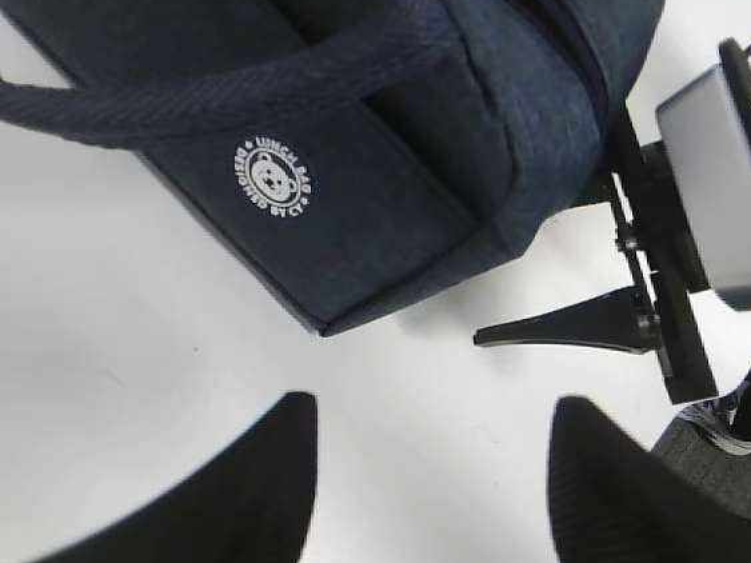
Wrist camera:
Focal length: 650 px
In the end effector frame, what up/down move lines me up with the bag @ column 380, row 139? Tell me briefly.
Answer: Around 0.040 meters up, I think.
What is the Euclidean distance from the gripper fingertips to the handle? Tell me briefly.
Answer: About 0.092 meters.
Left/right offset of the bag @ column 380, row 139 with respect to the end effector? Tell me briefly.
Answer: Roughly 0.018 meters to the left.
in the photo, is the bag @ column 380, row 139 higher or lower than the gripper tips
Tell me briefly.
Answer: In the photo, the bag @ column 380, row 139 appears higher than the gripper tips.
